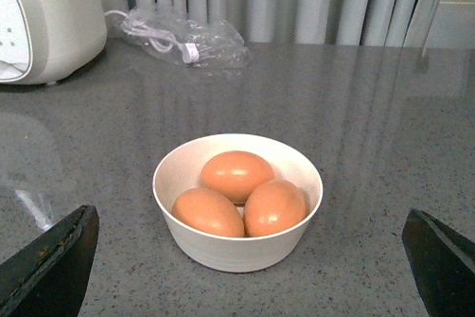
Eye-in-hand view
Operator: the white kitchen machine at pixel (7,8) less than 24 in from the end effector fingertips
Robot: yep
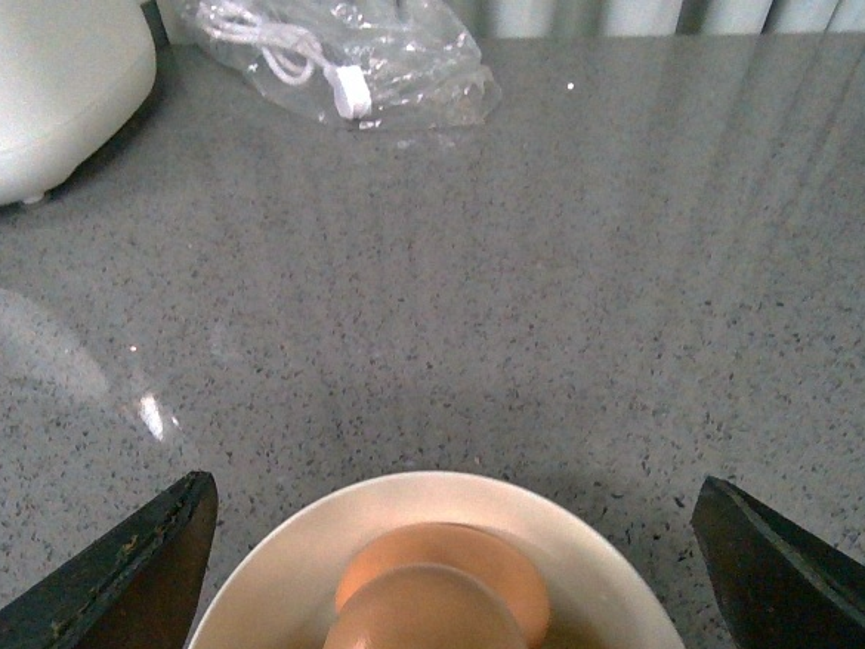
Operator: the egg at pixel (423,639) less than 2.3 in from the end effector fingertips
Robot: yep
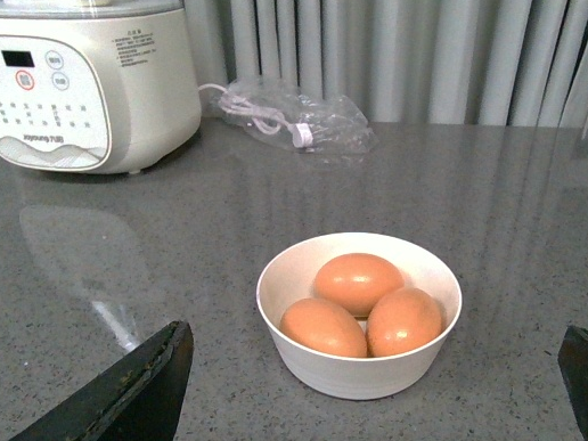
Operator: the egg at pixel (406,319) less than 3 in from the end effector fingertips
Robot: nope
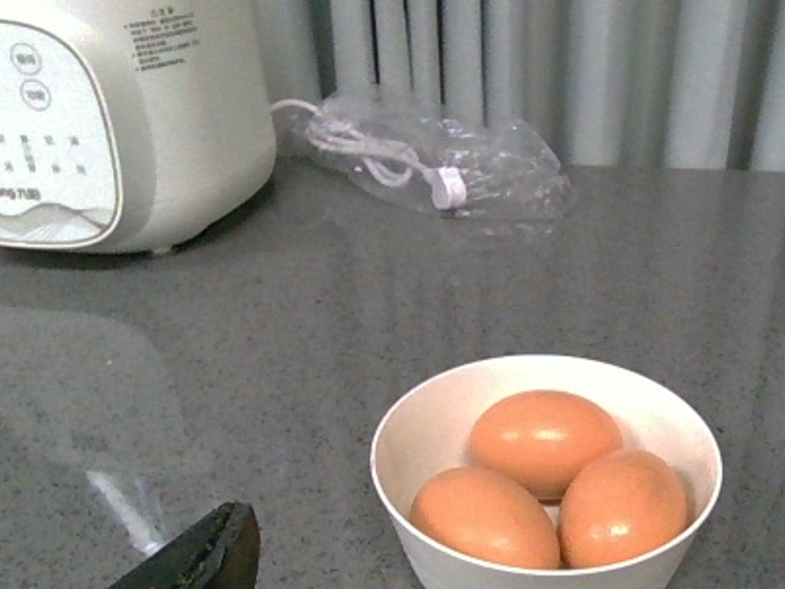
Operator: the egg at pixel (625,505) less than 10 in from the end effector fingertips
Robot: yep
